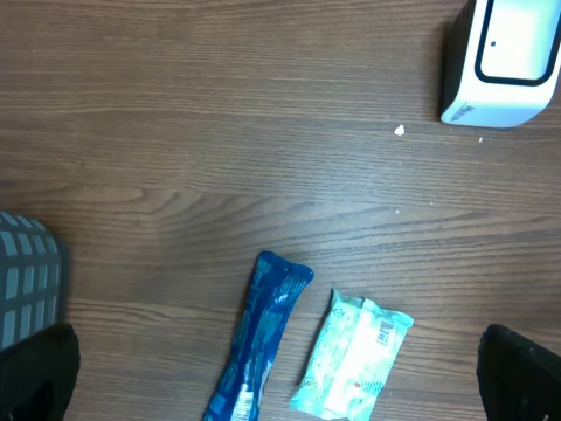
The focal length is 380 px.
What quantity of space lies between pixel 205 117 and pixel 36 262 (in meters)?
0.219

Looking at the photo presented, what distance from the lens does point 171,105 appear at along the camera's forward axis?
42.1cm

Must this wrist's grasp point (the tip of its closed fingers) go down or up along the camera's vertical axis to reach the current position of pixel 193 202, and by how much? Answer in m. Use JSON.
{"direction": "up", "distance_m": 0.042}

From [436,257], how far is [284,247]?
164mm

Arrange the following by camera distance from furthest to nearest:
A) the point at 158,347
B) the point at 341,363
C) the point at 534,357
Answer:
the point at 158,347
the point at 341,363
the point at 534,357

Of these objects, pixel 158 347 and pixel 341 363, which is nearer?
pixel 341 363

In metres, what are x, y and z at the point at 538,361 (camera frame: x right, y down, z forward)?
(0.048, 0.028, 0.071)

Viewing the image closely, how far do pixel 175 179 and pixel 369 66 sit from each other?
0.818 ft

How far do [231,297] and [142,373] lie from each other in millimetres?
126

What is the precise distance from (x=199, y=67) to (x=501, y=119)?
328 mm

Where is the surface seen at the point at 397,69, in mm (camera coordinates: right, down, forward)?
(130, -157, 424)

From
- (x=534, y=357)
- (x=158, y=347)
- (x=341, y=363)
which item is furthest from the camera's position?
(x=158, y=347)

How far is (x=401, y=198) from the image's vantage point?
0.414 m

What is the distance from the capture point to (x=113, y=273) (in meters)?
0.409

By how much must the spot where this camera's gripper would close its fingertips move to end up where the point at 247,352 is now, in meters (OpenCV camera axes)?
(-0.030, 0.106, 0.277)

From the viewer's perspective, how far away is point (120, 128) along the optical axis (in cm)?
41.9

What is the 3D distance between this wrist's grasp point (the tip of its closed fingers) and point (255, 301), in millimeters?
293

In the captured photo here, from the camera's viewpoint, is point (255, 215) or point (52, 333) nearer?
point (52, 333)

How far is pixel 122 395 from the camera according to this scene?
400 millimetres

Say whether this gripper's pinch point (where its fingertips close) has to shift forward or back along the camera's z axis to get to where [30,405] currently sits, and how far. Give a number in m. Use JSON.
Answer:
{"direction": "back", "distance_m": 0.025}

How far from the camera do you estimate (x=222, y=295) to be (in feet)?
1.336

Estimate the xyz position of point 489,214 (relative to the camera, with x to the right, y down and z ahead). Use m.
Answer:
(0.226, 0.004, 0.413)

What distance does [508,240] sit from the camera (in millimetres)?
411

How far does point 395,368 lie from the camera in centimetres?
40.3

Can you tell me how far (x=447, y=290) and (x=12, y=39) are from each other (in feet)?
1.848

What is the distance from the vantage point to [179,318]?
1.330 feet

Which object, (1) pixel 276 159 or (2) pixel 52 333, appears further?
(1) pixel 276 159
